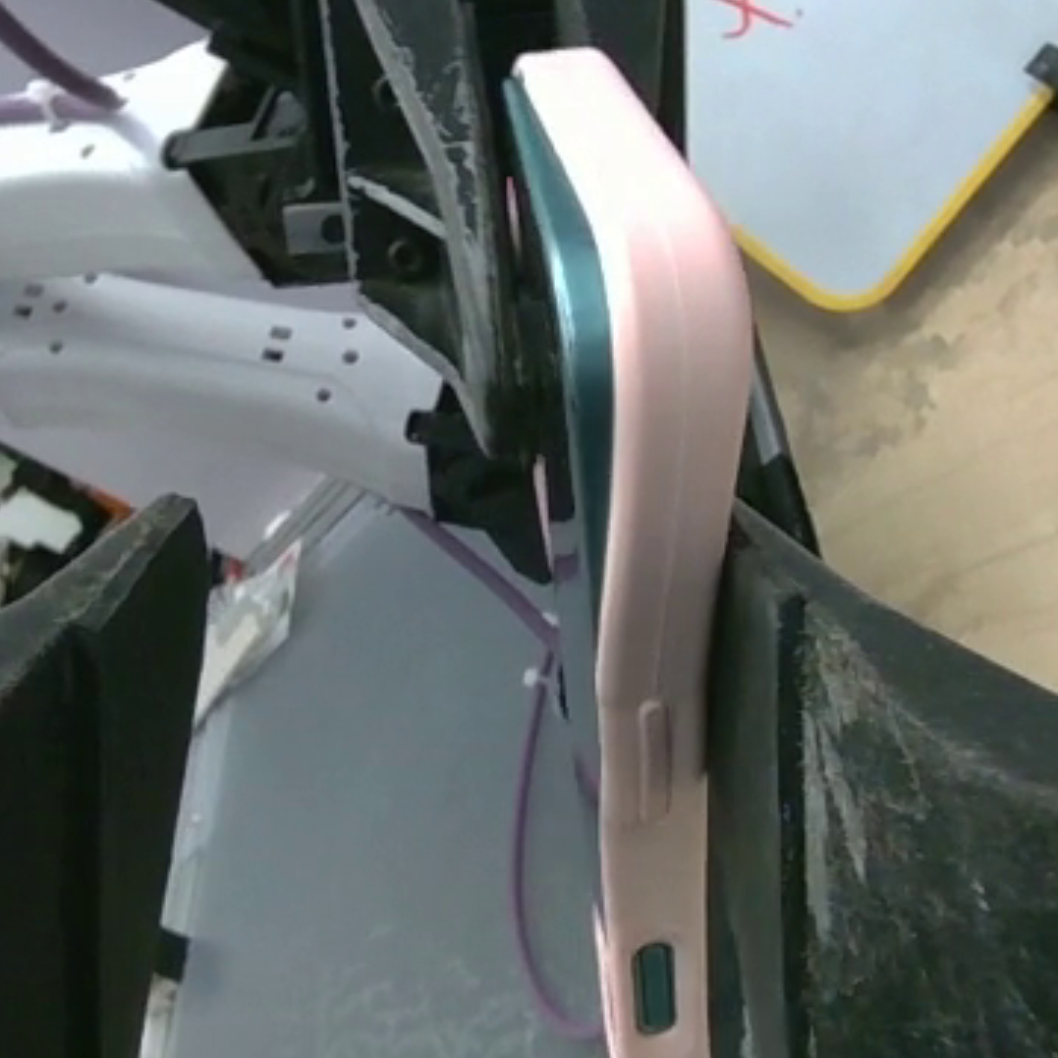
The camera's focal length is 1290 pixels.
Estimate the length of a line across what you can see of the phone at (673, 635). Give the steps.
Physical size ~ 10.4 cm
Opposite edges: (612, 63), (708, 956)
Size in the image = sqrt((708 - 612)**2 + (956 - 63)**2) = 898 px
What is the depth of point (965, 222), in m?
0.526
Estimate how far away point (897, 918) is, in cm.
7.7
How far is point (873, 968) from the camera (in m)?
0.081
